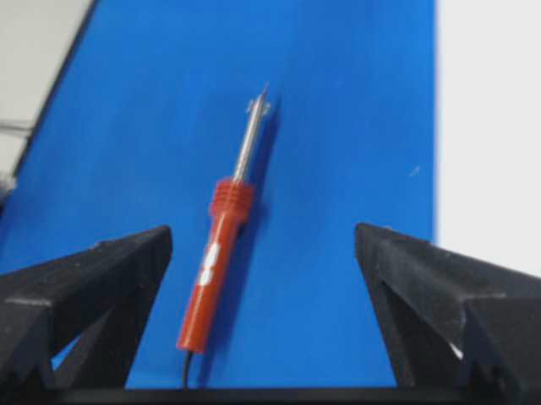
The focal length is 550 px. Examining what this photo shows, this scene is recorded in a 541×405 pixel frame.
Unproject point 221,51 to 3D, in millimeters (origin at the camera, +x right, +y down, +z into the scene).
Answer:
(-35, -124, 426)

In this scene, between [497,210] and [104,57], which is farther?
[104,57]

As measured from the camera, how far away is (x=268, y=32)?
42.6 centimetres

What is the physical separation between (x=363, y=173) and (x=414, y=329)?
9.53 inches

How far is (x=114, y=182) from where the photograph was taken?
0.388m

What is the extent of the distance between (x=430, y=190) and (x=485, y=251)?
5.3 centimetres

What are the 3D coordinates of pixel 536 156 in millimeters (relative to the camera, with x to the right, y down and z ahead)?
(169, -34, 344)

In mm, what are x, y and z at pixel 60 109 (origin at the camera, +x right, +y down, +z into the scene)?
(-161, -79, 427)

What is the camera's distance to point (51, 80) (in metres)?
0.459

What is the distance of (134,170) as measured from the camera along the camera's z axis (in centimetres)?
39.0

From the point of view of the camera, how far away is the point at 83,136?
412 millimetres

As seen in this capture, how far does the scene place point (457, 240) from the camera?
0.325m

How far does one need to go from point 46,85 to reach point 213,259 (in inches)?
9.61

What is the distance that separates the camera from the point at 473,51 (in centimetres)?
38.5

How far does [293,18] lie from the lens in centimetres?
42.8

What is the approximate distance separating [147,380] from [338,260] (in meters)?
0.134

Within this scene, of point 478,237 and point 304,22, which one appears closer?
point 478,237

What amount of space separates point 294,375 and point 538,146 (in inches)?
8.23

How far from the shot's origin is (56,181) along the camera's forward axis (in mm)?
397

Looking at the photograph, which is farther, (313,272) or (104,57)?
(104,57)

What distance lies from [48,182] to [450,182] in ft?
0.912
